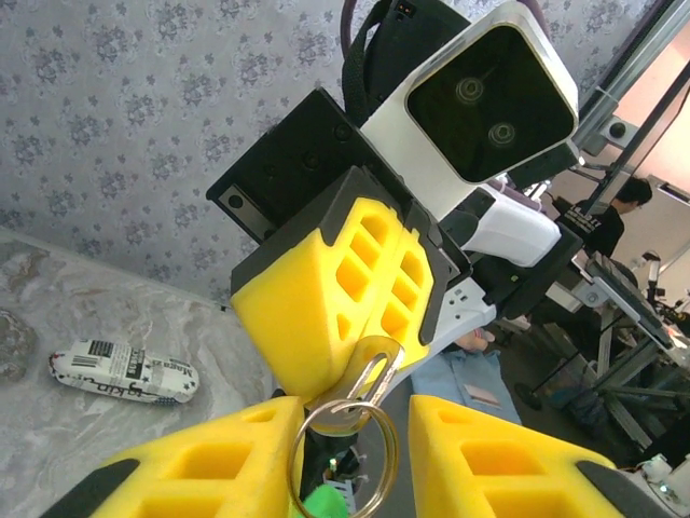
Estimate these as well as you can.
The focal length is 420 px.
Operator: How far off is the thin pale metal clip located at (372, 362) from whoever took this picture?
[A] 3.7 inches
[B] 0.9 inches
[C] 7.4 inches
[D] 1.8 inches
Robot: [A] 3.7 inches
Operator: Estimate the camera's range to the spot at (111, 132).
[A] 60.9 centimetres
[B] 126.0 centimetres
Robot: [A] 60.9 centimetres
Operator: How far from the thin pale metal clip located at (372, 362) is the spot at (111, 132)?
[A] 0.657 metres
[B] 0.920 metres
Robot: [A] 0.657 metres
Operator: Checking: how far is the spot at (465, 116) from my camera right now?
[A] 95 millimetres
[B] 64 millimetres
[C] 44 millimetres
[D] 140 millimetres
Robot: [D] 140 millimetres
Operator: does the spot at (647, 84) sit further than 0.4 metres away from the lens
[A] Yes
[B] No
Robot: [A] Yes
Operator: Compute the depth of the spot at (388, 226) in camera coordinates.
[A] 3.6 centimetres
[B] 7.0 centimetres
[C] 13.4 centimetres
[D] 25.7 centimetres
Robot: [C] 13.4 centimetres
